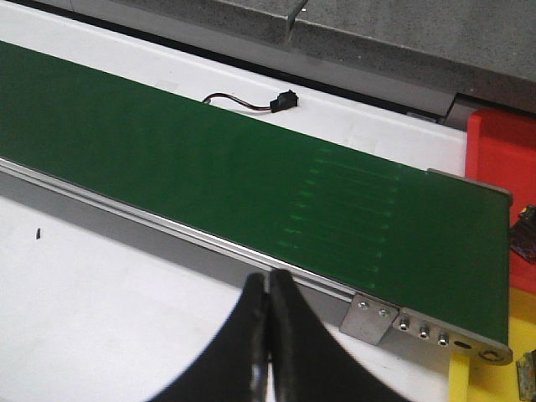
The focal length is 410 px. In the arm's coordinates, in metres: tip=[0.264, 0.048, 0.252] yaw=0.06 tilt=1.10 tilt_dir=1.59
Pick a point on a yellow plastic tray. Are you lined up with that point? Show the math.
Yellow plastic tray: pixel (475, 381)
Going straight down, the gripper lands: below the picture
Gap right in the picture ≈ 0.181 m
Gap up in the picture ≈ 0.058 m
Picture right, in the arm's axes = (cos(yaw), sin(yaw)) = (cos(0.06), sin(0.06)) = (0.998, 0.060)
Picture up, in the arm's axes = (-sin(yaw), cos(yaw)) = (-0.060, 0.998)
Move = gap right × picture right + gap up × picture up = 0.181 × (0.998, 0.060) + 0.058 × (-0.060, 0.998) = (0.177, 0.069) m
New position = tip + move = (0.264, 0.048) + (0.177, 0.069) = (0.441, 0.117) m
Distance to move = √(0.177² + 0.069²) = 0.190 m
Lined up (within 0.02 m)? 0.190 ≥ 0.02, so no
